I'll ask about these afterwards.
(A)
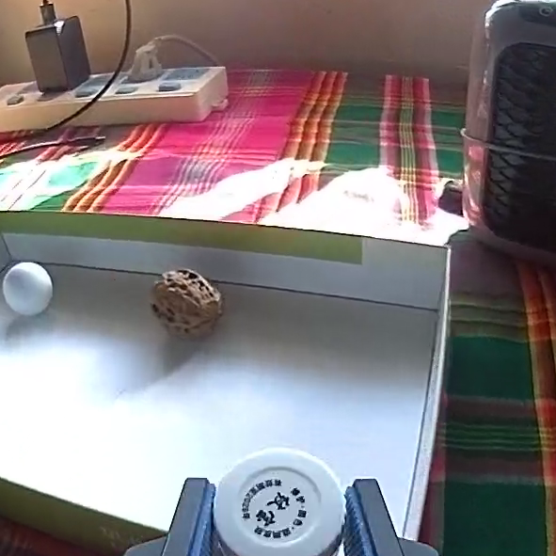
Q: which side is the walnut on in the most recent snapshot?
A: left
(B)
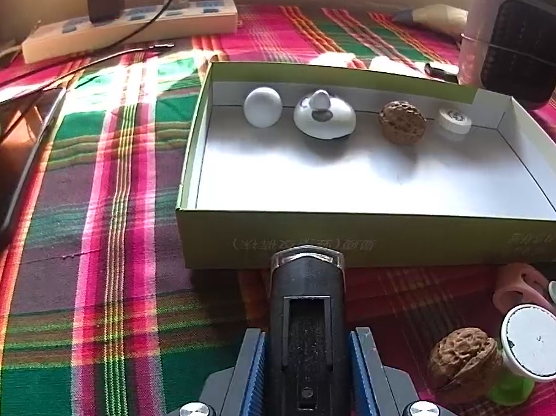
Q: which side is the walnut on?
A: right
